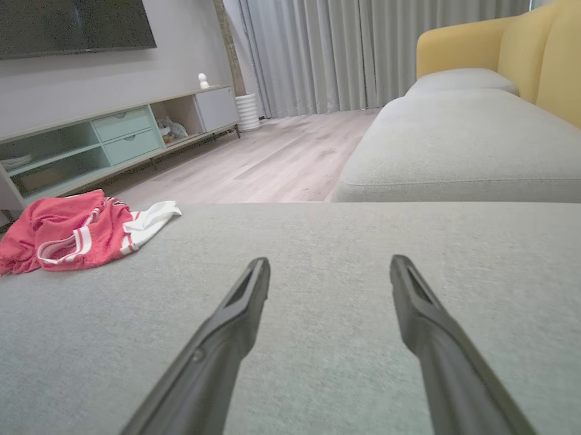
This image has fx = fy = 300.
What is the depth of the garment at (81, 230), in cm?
41.1
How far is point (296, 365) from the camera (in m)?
0.20
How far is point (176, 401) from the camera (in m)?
0.06
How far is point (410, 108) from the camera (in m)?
1.06
